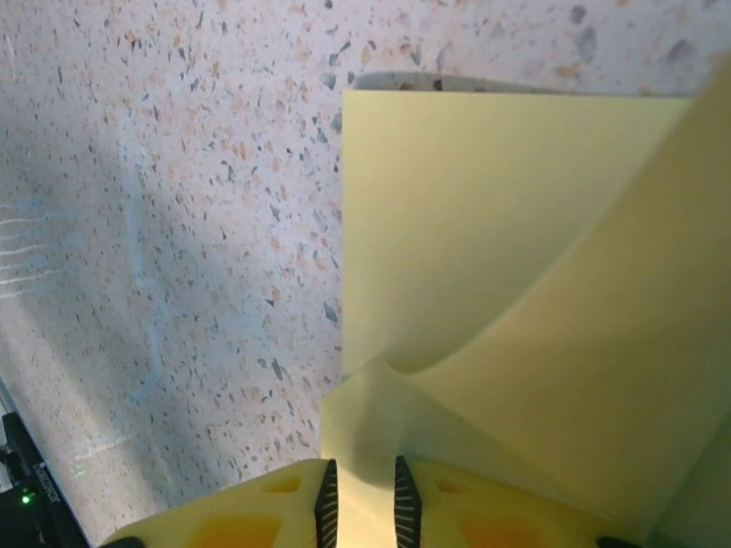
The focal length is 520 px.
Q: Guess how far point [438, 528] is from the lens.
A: 63 millimeters
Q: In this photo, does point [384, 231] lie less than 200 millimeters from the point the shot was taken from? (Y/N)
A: Y
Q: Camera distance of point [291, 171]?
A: 99 millimeters
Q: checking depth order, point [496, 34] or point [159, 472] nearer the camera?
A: Point [496, 34]
